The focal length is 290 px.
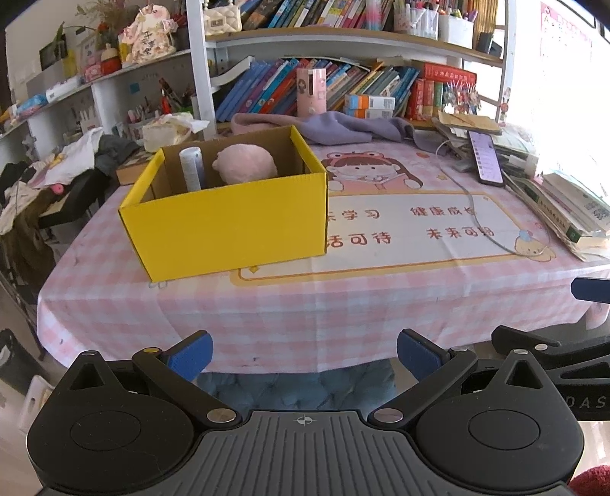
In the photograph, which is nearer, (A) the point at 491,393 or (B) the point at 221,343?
(A) the point at 491,393

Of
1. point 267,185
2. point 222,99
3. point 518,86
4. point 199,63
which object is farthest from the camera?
point 518,86

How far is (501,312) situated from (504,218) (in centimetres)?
19.0

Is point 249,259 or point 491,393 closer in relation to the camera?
point 491,393

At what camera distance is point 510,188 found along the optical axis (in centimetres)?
52.7

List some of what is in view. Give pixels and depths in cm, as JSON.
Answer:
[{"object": "pale tube", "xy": [191, 168], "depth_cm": 37.8}, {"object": "pink plush", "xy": [246, 166], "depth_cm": 37.0}, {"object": "yellow box", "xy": [229, 225], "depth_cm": 30.9}, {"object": "desk", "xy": [267, 321], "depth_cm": 34.7}]

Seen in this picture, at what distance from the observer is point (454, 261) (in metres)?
0.358

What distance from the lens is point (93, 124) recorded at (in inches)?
28.11

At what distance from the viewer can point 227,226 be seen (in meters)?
0.309

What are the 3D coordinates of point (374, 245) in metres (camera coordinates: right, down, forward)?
(0.095, -0.024, 0.385)

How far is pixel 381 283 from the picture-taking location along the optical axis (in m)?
0.334

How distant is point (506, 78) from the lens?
59.2 cm

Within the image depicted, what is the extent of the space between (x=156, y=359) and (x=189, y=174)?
1.191 feet

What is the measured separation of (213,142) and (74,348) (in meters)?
0.472

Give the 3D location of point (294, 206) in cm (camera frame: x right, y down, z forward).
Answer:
(-1.3, -6.3, 31.2)

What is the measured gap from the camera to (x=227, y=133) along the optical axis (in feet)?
2.291

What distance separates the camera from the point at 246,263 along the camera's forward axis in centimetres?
35.2

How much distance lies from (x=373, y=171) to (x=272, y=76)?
0.453 metres
